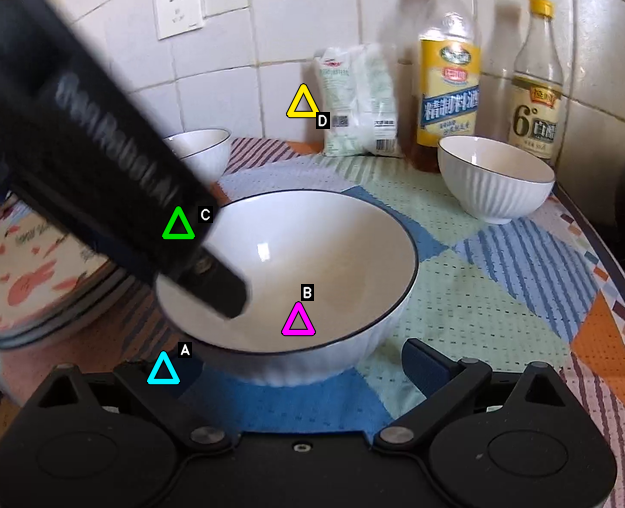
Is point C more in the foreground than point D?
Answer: Yes
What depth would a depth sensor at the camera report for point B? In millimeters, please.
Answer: 153 mm
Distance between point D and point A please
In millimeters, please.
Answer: 423 mm
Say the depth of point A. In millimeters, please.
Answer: 90 mm
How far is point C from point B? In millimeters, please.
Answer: 98 mm
